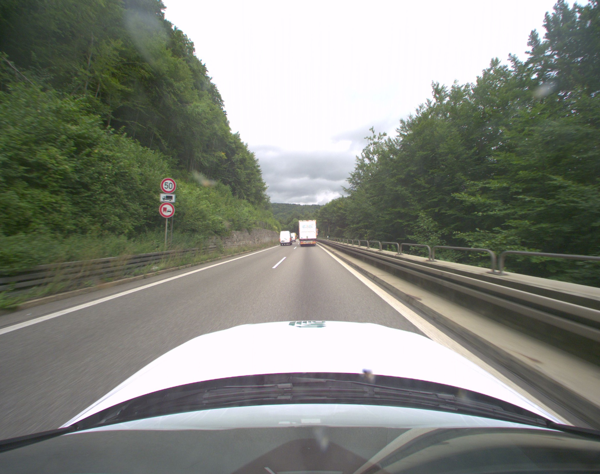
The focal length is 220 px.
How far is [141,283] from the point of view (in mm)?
7705

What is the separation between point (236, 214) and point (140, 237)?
16327 millimetres

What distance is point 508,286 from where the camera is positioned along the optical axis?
317 cm

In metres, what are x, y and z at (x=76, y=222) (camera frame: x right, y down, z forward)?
(-8.20, -0.46, 8.09)

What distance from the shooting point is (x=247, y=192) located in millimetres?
47432

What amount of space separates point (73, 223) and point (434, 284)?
38.6ft

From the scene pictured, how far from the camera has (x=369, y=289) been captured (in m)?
6.28

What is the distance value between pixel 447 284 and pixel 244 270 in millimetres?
8059

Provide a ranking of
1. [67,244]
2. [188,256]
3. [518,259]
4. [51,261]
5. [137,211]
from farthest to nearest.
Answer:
[188,256], [137,211], [518,259], [67,244], [51,261]

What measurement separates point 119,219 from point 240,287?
23.7 feet

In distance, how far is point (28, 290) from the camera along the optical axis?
17.4ft

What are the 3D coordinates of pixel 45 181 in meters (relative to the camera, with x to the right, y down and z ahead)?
(-8.61, -1.79, 7.47)

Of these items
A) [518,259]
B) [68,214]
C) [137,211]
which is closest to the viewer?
[68,214]

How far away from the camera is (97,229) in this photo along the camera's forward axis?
891 centimetres

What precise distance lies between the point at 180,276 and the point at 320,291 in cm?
599

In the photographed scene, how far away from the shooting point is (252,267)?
11014mm

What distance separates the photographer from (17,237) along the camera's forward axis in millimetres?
5376

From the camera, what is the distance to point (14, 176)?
21.7 feet

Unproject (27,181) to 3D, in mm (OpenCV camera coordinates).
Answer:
(-9349, -1825, 7594)

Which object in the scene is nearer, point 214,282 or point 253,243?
point 214,282

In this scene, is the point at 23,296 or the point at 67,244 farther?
the point at 67,244

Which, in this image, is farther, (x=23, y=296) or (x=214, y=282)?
(x=214, y=282)

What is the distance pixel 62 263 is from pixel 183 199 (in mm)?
7709
